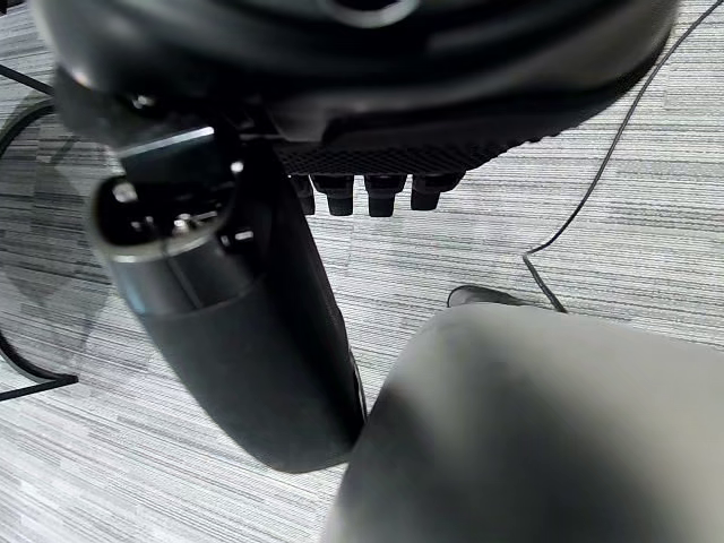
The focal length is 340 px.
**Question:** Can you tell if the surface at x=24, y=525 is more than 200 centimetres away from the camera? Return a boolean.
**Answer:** false

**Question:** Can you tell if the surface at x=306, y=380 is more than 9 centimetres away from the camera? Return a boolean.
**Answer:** false

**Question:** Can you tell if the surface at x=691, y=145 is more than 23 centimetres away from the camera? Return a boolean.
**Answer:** true

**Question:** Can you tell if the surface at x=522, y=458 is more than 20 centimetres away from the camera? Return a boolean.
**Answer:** false

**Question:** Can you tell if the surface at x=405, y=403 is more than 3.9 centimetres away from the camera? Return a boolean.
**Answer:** true

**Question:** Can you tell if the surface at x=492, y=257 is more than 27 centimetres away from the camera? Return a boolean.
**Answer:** true

